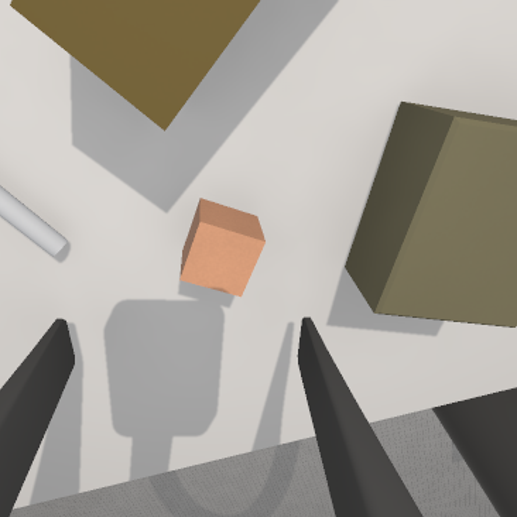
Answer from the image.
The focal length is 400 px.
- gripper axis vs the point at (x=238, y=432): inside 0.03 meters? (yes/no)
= No.
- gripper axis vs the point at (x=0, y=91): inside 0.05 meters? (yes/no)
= No.
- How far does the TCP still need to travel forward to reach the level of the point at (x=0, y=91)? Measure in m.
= 0.009
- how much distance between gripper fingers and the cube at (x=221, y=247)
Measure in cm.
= 3.6
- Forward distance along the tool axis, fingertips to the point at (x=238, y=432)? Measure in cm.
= 1.0
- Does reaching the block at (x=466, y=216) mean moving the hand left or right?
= right
